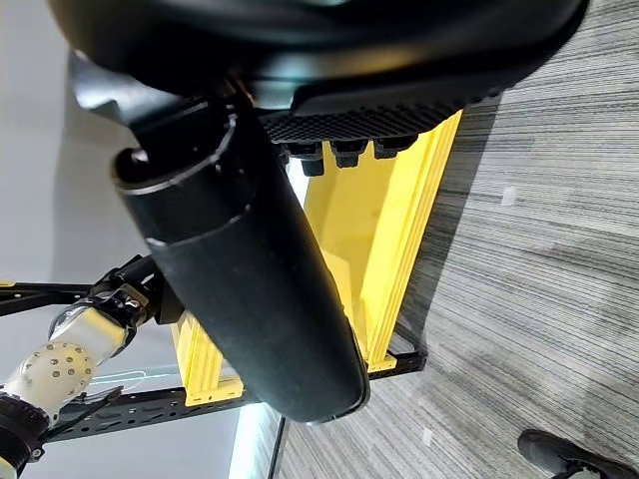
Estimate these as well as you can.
Prompt: Depth to the point at x=279, y=384, please.
Response: About 7.6 cm.

Prompt: Would you say the point at x=416, y=320 lies more than 200 cm from where the camera is?
Response: no

Prompt: how much farther is the point at x=591, y=106 compared to the point at x=81, y=373
Response: It's 22.6 cm farther away.

Prompt: Is the point at x=383, y=247 at less than 30 cm from the camera?
Response: no

Prompt: Depth check: is the point at x=579, y=415 in front of the point at x=440, y=113 from the camera's point of view?
Response: no

